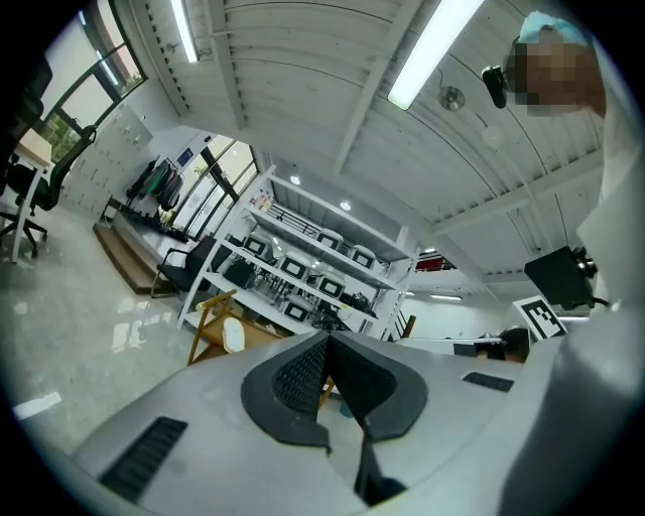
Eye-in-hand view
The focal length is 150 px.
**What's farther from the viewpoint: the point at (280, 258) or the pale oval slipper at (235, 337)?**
The point at (280, 258) is the farther one.

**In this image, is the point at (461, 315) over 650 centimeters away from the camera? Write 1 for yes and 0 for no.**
0

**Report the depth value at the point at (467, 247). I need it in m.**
2.365 meters or so.

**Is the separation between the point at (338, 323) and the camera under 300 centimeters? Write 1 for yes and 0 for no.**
1

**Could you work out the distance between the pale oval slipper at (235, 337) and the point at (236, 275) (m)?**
I'd say 1.163 meters.

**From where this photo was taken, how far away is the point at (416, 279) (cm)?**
Roughly 511.9 centimeters.

